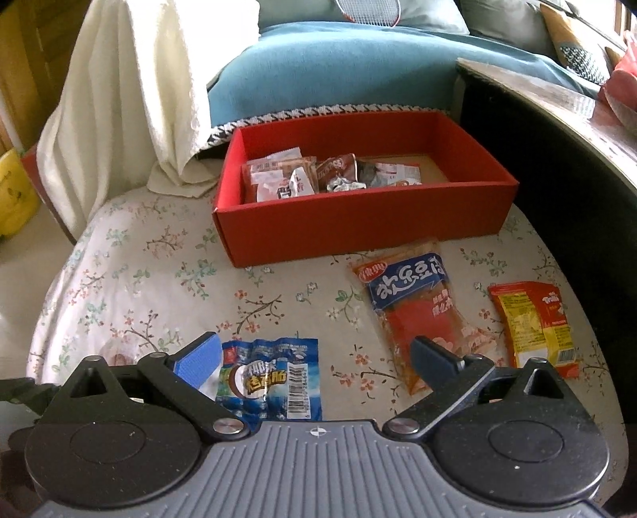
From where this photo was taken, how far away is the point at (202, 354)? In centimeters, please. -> 10.3cm
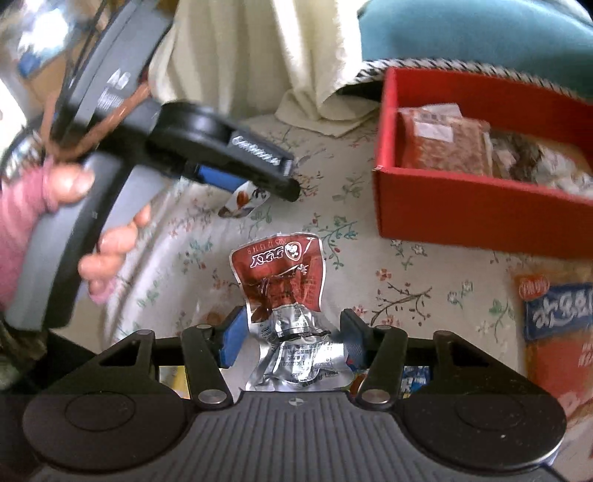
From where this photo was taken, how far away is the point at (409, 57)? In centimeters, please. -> 22.0cm
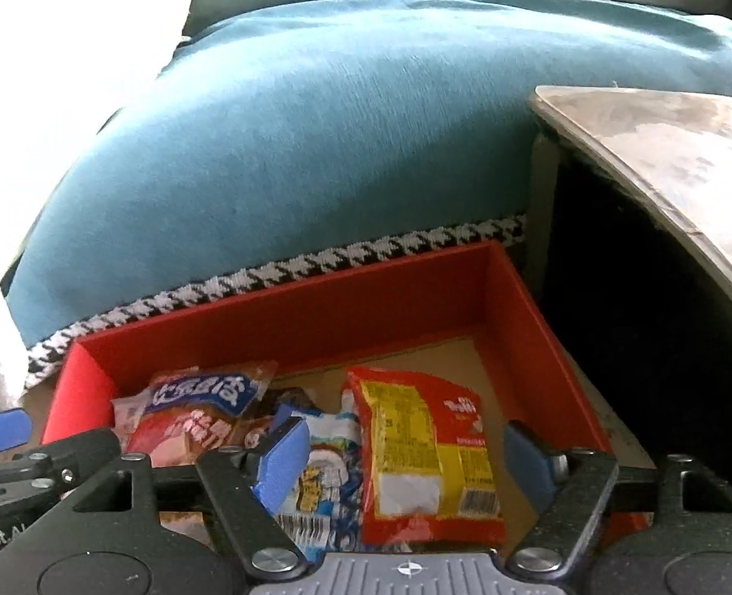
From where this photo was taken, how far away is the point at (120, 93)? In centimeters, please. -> 33.8cm
